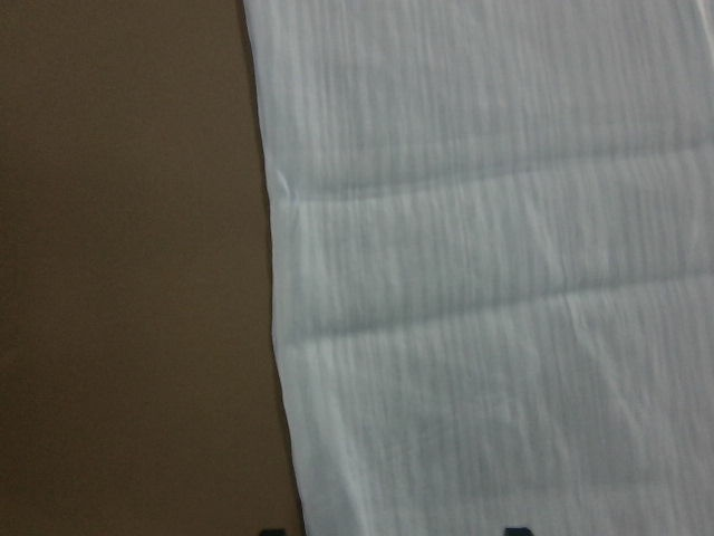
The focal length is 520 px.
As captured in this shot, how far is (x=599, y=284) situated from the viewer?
17.1 centimetres

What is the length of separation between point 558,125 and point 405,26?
0.06 metres

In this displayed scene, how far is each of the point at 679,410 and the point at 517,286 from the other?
0.07m

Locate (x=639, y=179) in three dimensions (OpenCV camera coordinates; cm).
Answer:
(9.5, -3.1, 17.5)

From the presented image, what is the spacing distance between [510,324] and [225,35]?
134 mm

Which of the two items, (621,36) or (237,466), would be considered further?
(621,36)

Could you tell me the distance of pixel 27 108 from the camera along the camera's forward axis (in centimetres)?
16.8

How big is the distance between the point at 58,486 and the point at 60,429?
17 mm

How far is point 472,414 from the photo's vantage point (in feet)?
0.54

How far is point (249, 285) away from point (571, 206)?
0.11m

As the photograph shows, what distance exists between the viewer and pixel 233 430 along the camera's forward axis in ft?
0.52

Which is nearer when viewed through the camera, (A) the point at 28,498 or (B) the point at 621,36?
(A) the point at 28,498

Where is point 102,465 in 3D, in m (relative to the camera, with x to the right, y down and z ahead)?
(-0.077, 0.058, 0.156)

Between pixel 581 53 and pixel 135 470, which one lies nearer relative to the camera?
pixel 135 470

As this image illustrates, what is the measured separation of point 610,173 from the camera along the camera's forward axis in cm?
17.5

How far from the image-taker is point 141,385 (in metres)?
0.16

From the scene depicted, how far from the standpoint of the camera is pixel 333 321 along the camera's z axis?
16.4 centimetres

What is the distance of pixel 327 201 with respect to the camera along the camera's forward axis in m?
0.17

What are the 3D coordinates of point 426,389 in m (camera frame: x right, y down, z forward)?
(0.022, 0.037, 0.163)

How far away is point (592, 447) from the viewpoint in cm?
16.6

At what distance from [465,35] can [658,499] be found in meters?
0.17
